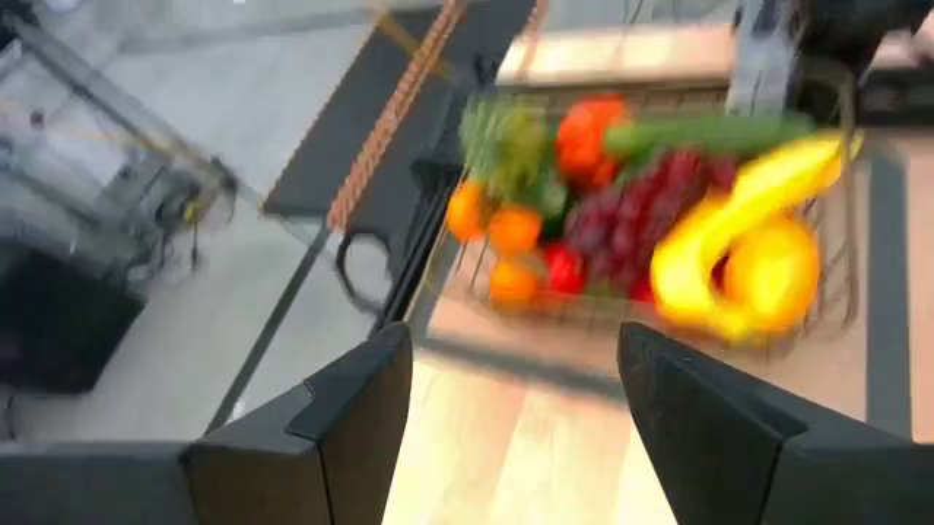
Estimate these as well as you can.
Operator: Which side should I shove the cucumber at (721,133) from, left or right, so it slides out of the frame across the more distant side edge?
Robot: right
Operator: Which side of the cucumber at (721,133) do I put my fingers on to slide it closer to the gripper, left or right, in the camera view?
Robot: right
